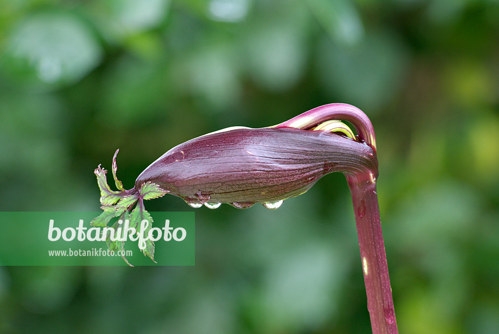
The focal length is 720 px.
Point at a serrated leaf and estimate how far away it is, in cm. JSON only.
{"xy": [137, 224], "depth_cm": 21.7}
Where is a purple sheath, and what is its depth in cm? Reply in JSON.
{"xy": [255, 166], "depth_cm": 21.6}
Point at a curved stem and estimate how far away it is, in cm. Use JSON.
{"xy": [372, 253], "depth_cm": 21.5}
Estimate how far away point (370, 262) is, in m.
0.22
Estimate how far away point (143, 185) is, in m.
0.22
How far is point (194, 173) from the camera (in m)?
0.22
